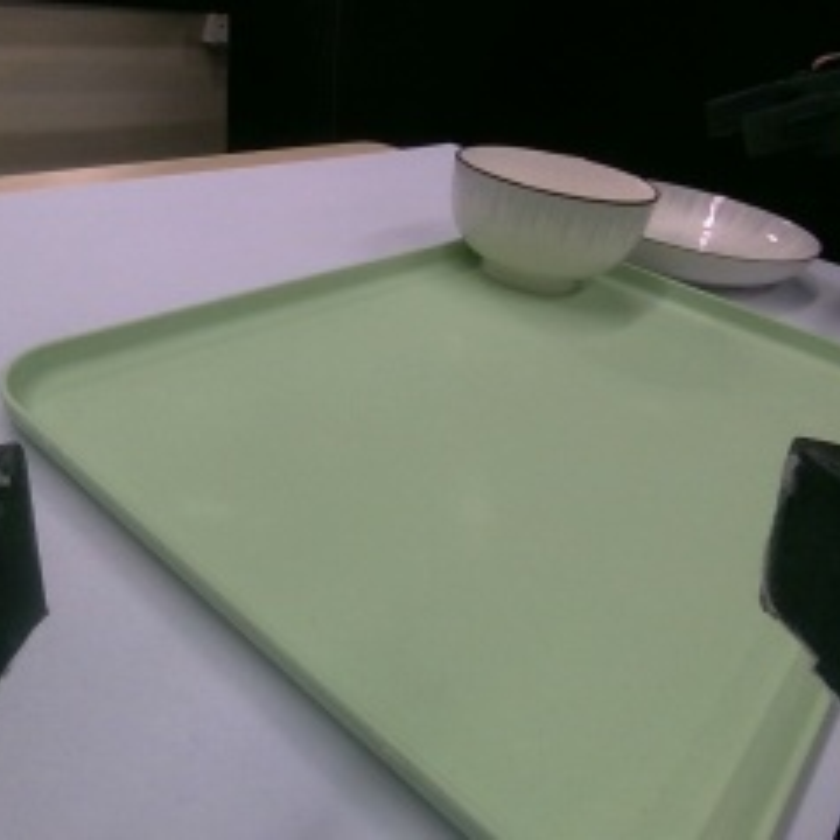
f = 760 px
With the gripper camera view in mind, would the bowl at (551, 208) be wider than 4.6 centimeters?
yes
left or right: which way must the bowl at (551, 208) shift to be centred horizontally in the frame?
left
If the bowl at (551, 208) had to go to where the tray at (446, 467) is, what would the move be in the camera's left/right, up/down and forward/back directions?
7.2 centimeters to the left; 12.5 centimeters down; 11.1 centimeters back
